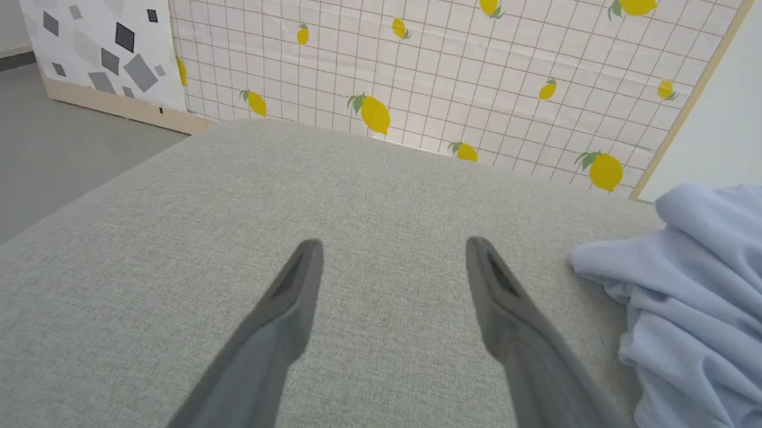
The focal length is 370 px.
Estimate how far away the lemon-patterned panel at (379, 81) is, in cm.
90.3
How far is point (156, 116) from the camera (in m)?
1.124
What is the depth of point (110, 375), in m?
0.181
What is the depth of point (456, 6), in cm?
77.7
